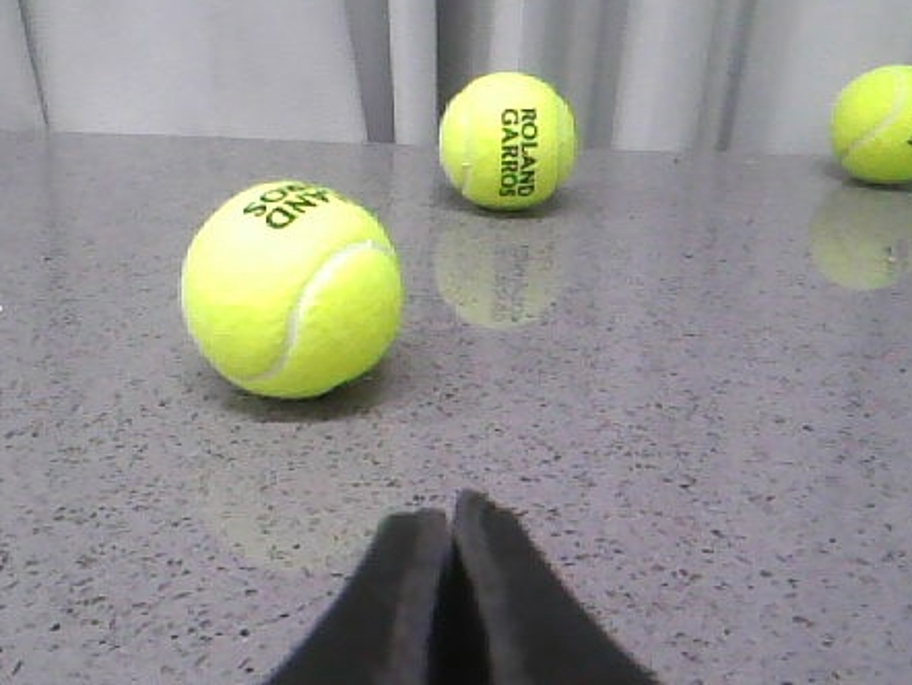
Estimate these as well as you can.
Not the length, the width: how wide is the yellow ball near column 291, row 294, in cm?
approx. 6.6 cm

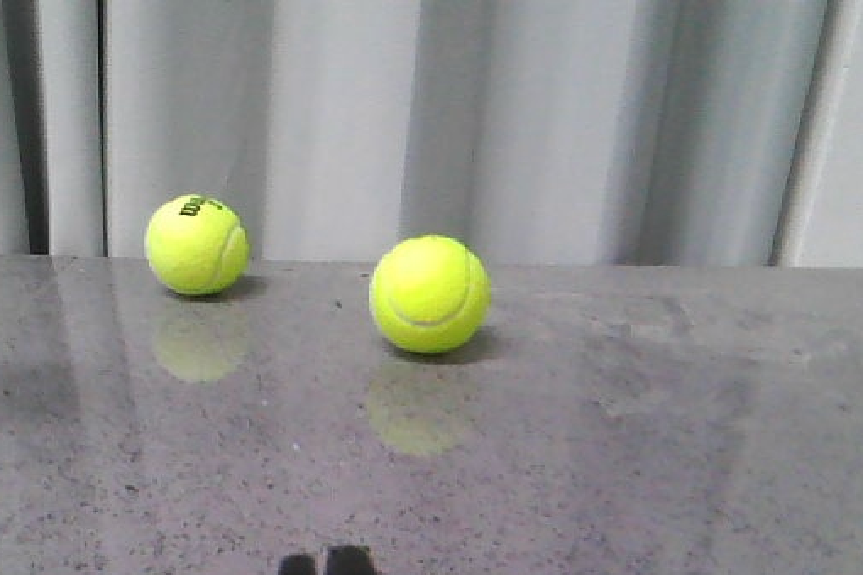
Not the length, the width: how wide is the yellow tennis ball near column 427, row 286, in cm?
approx. 6.5 cm

